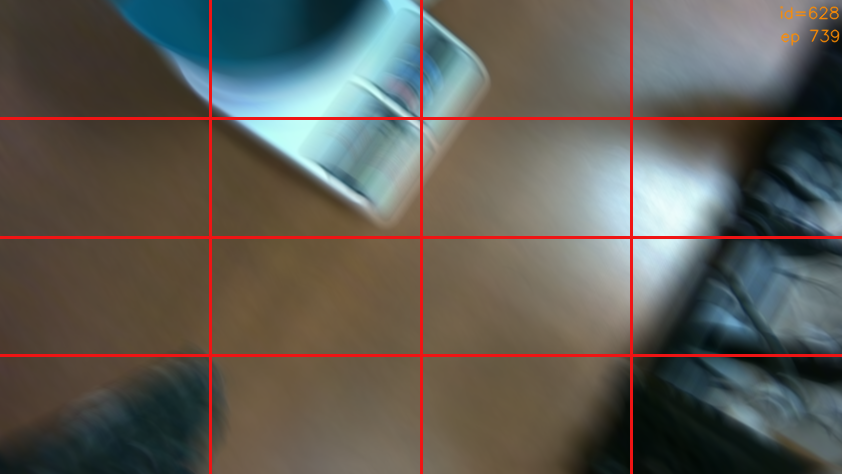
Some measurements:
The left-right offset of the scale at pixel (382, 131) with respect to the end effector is 3.0 cm to the left.
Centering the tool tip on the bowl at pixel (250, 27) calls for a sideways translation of 11.8 cm to the left.
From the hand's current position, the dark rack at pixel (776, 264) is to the right.
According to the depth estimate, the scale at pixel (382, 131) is 32.4 cm from the camera.
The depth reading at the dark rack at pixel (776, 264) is 36.6 cm.
